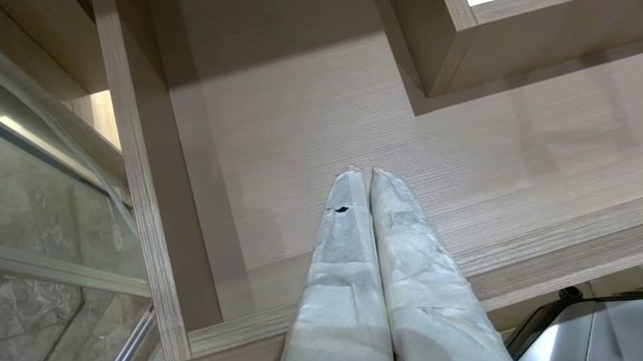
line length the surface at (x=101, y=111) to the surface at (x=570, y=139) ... 52.4cm
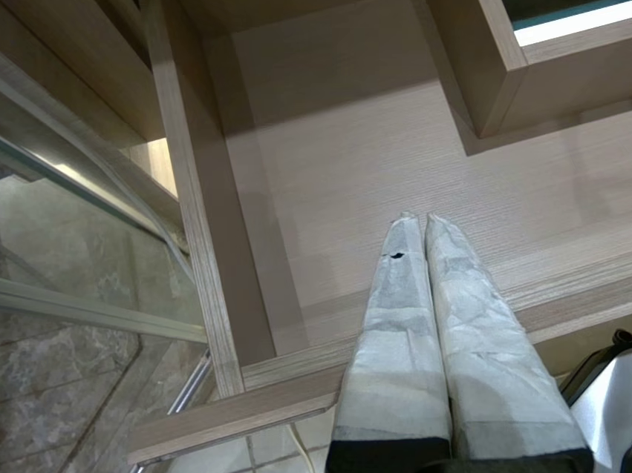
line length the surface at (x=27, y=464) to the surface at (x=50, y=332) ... 17.9cm
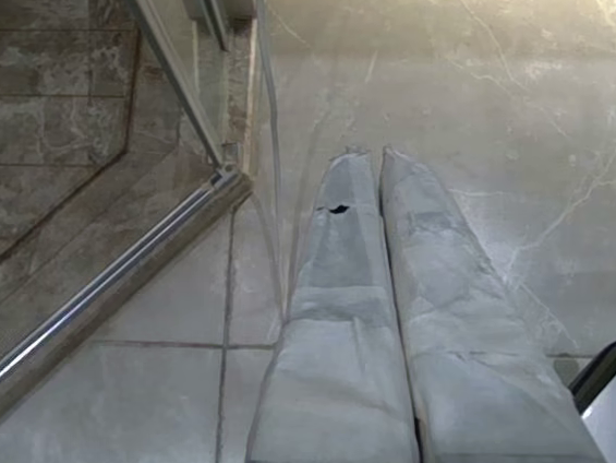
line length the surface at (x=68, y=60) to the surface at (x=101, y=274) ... 25.4cm
